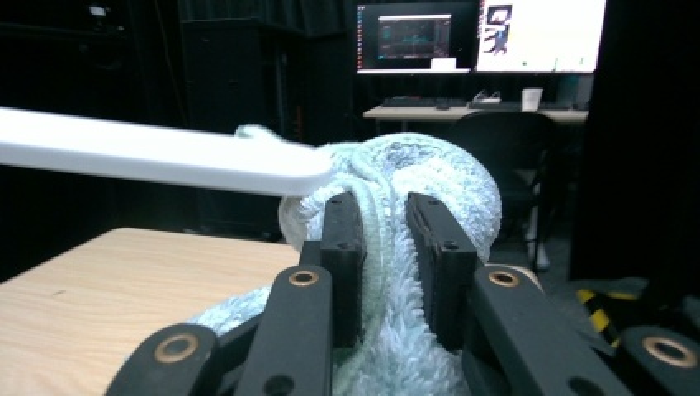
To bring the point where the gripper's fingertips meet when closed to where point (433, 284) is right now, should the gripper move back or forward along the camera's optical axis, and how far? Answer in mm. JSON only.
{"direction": "back", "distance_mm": 32}

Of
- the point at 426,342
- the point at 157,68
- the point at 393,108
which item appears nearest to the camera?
the point at 426,342

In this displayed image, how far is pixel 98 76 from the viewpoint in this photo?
1411 millimetres

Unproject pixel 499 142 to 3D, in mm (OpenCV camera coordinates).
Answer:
(595, -218, 1421)

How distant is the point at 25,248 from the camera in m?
1.237

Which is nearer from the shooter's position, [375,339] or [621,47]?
[375,339]

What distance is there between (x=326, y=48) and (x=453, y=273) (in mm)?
2121

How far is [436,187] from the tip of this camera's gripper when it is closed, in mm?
29

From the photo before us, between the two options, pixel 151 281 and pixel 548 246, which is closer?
pixel 151 281

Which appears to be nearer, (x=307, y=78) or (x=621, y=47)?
(x=621, y=47)

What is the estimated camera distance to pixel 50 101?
1244 millimetres

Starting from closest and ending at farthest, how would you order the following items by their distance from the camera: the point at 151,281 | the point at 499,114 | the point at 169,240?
1. the point at 151,281
2. the point at 169,240
3. the point at 499,114

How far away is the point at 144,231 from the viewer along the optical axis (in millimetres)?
720

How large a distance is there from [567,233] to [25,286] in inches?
91.07

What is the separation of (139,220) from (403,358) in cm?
193.7

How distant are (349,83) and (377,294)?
6.272ft

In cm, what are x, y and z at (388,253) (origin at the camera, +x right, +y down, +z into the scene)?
(1.1, 1.5, 9.7)

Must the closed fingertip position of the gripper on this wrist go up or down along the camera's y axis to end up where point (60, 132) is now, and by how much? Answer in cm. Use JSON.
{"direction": "up", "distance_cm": 3.1}

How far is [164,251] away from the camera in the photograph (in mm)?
640

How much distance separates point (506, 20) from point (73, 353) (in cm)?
194.0

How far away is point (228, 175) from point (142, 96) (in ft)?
5.397

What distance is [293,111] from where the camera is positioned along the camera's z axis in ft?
7.488

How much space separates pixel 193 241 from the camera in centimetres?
67.6

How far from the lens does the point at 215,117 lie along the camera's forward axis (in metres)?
1.767

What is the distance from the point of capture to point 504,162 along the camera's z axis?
6.145ft

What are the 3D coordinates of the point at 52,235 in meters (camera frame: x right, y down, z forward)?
(-1.111, 0.141, 1.329)

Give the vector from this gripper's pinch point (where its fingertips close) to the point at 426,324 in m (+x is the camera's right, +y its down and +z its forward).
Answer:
(0.009, 0.023, -0.028)
